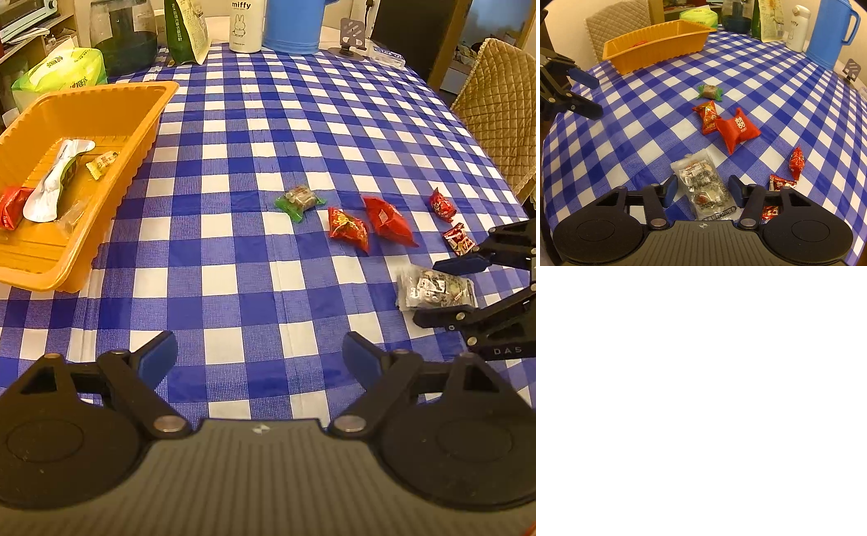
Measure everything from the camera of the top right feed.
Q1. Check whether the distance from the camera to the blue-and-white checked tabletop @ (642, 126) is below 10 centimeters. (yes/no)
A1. No

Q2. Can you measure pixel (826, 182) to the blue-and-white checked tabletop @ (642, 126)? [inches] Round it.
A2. 11 inches

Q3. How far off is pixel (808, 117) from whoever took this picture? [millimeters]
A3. 224 millimeters

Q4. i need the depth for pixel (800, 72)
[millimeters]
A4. 314 millimeters

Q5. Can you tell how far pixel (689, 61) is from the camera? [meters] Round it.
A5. 0.32 meters

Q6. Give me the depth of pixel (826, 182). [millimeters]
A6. 158 millimeters

